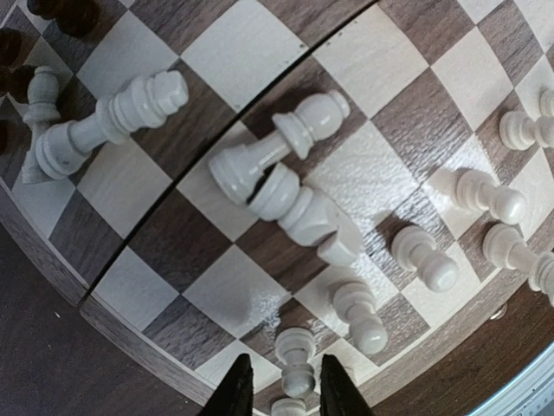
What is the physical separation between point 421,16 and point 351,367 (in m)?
0.145

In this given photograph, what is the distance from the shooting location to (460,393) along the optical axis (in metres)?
0.166

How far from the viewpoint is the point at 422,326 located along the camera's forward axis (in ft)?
0.371

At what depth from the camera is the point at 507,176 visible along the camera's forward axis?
0.312ft

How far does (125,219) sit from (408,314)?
0.118m

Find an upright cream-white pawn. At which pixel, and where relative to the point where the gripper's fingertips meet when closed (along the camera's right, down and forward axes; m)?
[296, 362], offset (0.003, 0.002, 0.007)

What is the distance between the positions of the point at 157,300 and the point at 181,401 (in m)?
0.104

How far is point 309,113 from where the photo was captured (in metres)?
0.076

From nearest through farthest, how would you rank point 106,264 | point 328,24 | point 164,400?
point 328,24 → point 106,264 → point 164,400

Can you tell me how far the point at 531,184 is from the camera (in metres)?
0.096

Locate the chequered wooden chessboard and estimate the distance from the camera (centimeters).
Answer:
[235, 52], 8.1 centimeters

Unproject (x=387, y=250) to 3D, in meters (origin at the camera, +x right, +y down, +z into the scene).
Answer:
(0.038, 0.013, 0.102)

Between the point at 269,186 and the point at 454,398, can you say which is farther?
the point at 454,398

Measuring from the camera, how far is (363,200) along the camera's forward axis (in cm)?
9.6

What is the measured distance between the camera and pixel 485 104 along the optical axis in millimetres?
87

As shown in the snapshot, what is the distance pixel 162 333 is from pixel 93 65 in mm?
109

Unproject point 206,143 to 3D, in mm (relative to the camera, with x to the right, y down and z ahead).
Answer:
(-25, -23, 89)

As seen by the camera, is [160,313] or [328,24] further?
[160,313]

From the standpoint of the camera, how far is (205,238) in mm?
98
